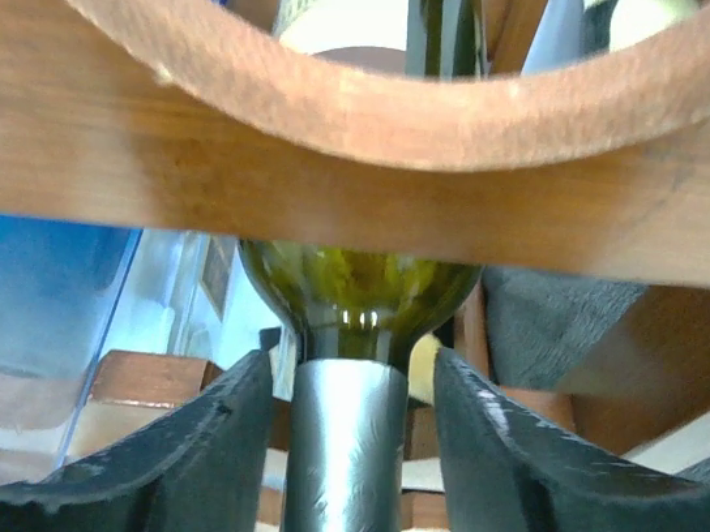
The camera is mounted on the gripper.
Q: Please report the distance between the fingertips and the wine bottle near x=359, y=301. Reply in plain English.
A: 0.04 metres, roughly.
